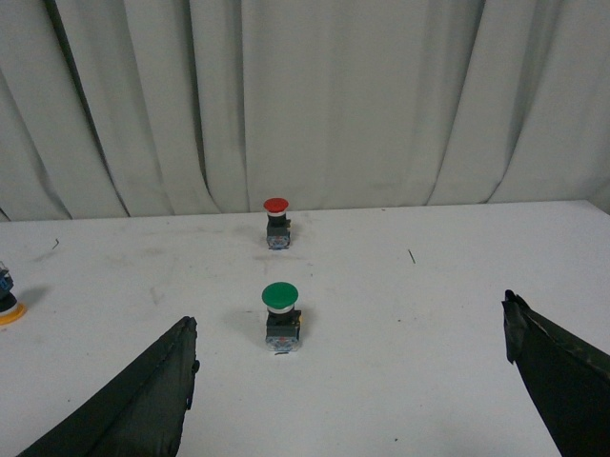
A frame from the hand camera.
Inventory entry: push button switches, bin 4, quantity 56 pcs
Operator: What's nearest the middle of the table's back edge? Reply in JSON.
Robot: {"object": "red push button"}
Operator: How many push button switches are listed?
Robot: 56 pcs
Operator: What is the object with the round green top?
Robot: It is a green push button switch with a dark body.
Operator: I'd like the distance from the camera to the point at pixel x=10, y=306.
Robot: The distance from the camera to the point at pixel x=10, y=306 comes out to 48.1 cm.
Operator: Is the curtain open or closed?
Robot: closed
